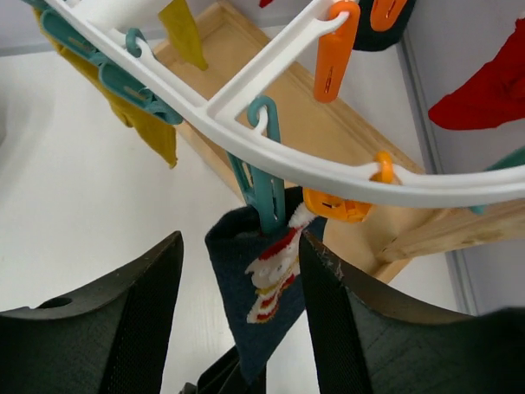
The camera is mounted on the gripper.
Is the dark navy sock at (260, 326) left or right of the robot hand?
=> Right.
